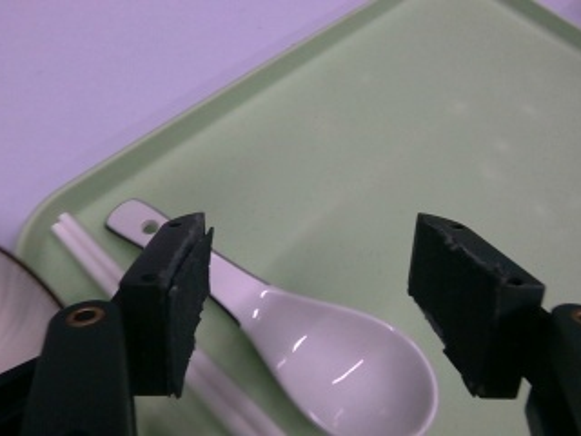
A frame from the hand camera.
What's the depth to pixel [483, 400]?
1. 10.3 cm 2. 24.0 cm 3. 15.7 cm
3.

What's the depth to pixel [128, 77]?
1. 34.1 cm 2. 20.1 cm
2.

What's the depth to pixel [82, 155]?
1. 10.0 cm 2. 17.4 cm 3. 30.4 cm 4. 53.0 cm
2.

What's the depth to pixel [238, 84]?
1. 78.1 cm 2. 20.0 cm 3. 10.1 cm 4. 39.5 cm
2.

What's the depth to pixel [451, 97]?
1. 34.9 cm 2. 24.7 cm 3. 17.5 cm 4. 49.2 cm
2.

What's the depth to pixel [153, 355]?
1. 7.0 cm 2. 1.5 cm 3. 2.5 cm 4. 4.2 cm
1.

